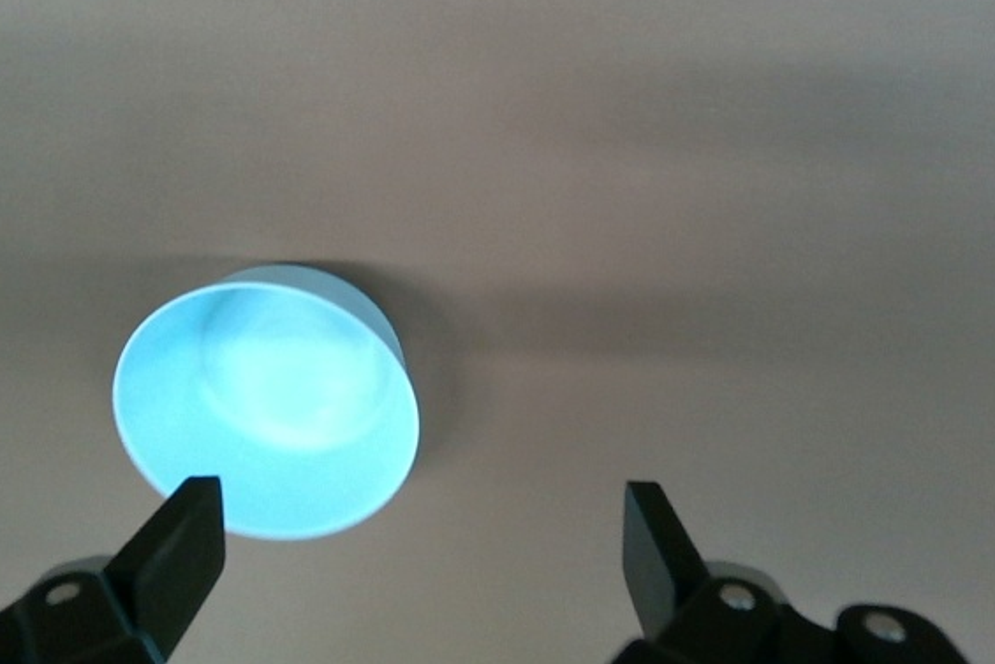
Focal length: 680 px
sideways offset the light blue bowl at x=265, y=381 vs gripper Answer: left 83 millimetres
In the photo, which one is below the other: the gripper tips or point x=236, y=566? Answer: point x=236, y=566
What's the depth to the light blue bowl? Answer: roughly 309 millimetres
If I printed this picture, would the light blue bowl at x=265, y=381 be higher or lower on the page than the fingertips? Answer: higher
